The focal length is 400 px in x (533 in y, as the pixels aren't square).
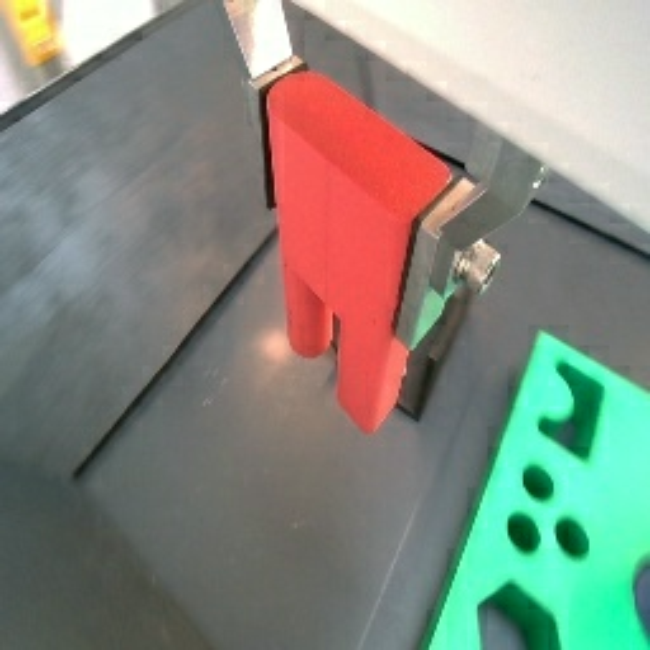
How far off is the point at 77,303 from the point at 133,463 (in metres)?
0.117

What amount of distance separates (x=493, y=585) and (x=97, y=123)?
1.428 ft

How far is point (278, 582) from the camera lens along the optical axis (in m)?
0.302

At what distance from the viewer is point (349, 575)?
30.3cm

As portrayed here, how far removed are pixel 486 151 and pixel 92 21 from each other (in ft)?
1.620

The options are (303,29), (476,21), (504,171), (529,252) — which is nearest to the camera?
(476,21)

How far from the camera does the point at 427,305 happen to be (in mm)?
123

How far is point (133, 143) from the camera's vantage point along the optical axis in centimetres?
38.9

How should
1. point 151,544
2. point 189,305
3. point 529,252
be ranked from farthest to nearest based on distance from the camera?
1. point 529,252
2. point 189,305
3. point 151,544

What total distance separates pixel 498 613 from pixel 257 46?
0.311m

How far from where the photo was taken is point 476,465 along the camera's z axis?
1.117 ft

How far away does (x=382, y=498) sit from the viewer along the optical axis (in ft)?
1.082

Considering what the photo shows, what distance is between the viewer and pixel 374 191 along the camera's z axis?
11.4cm

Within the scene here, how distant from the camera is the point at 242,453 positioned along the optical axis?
35.1 cm

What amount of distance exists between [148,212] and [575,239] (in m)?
0.476

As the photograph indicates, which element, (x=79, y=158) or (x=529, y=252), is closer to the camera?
(x=79, y=158)

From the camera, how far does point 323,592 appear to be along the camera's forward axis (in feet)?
0.977

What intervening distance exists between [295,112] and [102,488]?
31.5cm

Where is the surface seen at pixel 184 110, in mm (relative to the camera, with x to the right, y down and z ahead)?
(-142, -174, 422)

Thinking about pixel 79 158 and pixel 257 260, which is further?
pixel 257 260

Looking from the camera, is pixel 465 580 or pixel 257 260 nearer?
pixel 465 580

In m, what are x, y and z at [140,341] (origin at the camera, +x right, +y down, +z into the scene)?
(-0.167, 0.010, 0.375)

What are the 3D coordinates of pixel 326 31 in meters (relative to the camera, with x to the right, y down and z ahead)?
(0.012, -0.311, 0.554)
